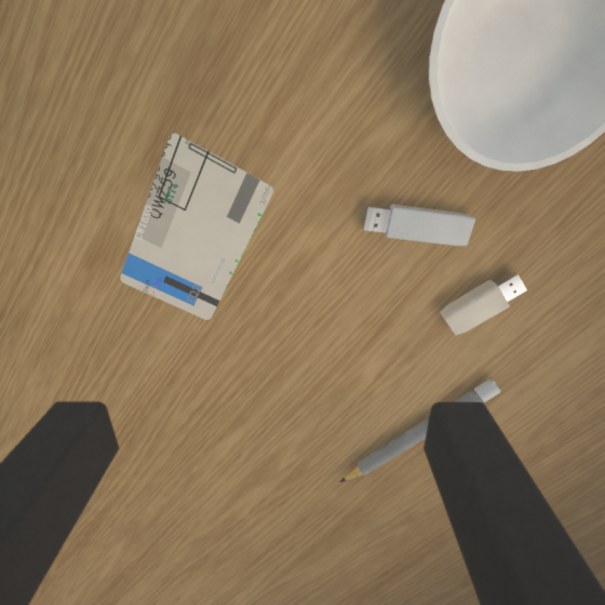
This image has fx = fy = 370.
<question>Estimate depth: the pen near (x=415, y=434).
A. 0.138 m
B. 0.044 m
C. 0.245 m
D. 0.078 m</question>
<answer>C.</answer>
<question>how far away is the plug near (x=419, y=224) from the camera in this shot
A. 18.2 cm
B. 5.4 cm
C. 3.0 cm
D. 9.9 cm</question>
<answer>A.</answer>
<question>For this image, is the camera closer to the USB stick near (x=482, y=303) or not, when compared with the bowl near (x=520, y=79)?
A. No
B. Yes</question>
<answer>A.</answer>
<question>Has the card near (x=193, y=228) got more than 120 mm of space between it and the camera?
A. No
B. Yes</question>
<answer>B.</answer>
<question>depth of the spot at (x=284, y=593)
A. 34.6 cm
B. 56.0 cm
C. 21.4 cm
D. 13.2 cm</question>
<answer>A.</answer>
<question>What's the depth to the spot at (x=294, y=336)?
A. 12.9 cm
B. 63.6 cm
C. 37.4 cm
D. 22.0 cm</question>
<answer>D.</answer>
